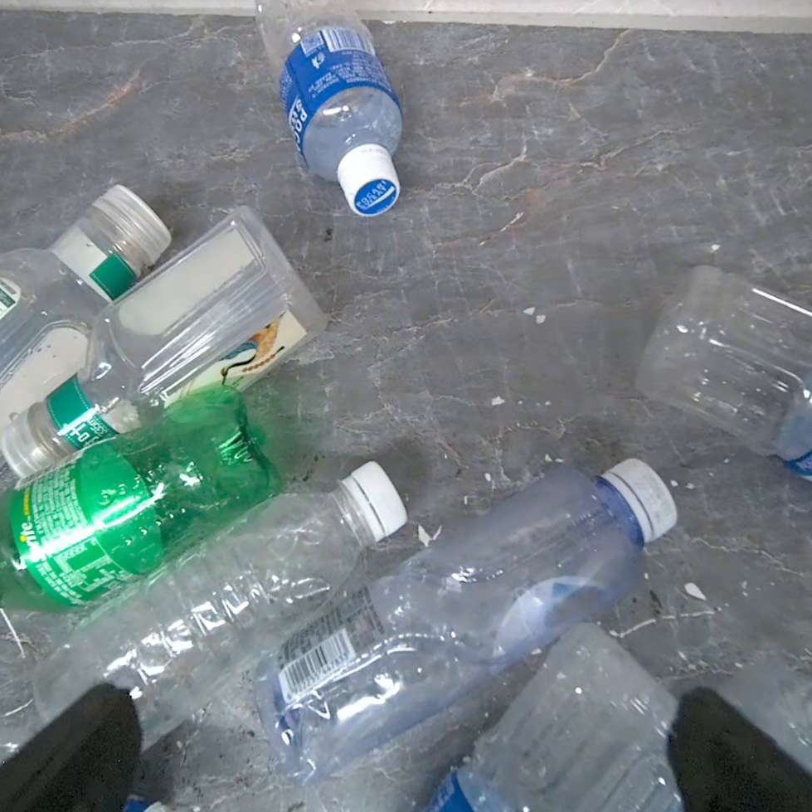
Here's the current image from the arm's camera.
Of the two sideways gaps around the white cap at x=634, y=481, is the gap to the left border the larger one?

yes

Suppose the picture were reflected as in a mirror. Where would the gripper sit relative to the white cap at x=634, y=481, left or right?

right

